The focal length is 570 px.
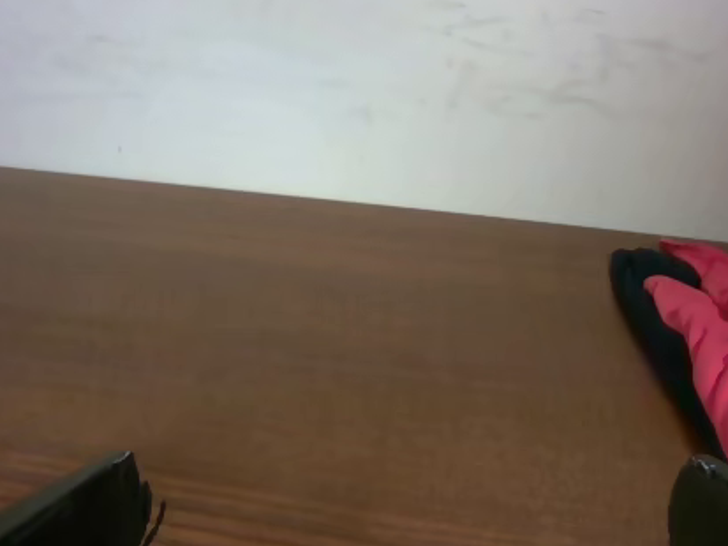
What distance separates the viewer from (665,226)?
23.44 inches

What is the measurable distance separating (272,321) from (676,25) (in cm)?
44.7

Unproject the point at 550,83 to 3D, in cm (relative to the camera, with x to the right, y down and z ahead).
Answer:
(18.3, -18.5, 54.3)

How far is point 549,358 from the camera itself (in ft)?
1.319

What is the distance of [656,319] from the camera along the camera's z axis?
16.12 inches

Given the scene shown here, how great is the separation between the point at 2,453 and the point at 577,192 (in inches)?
20.94

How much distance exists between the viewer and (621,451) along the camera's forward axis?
32.6cm

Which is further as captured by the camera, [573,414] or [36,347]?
[36,347]

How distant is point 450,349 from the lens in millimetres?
407

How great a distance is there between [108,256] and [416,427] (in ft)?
1.041

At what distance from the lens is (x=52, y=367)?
14.82 inches

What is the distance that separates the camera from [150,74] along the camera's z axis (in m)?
0.595

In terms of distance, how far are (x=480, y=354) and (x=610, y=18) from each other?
1.124 feet

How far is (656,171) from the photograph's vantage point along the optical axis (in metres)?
0.568

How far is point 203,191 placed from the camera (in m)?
0.639

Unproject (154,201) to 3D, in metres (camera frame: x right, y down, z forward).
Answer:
(-0.215, -0.074, 0.608)

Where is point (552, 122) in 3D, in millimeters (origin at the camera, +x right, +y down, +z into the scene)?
(190, -151, 561)

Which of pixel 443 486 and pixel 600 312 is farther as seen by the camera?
pixel 600 312

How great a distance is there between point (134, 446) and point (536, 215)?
454 millimetres

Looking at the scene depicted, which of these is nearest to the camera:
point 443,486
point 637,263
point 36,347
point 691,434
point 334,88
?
point 443,486

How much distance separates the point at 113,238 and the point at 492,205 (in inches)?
14.75

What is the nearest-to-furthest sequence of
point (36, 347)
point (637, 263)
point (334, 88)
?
point (36, 347), point (637, 263), point (334, 88)

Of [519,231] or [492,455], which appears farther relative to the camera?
[519,231]
